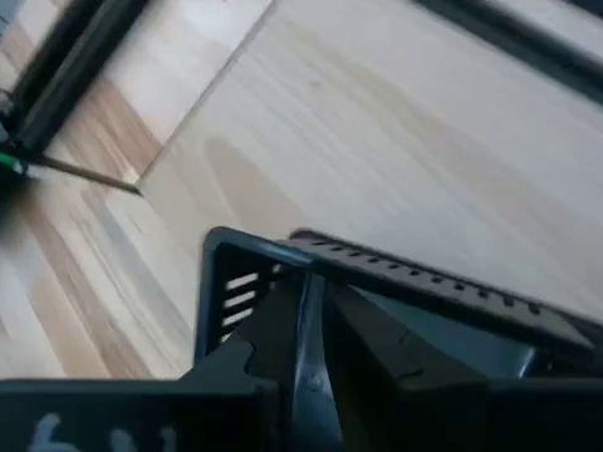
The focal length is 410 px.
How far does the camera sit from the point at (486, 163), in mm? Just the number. 206
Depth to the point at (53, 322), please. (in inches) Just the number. 14.2
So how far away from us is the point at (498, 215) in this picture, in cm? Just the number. 20.1
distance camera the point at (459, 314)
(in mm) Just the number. 115
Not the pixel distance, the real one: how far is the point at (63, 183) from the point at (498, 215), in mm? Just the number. 381
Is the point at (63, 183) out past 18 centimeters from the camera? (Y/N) Y
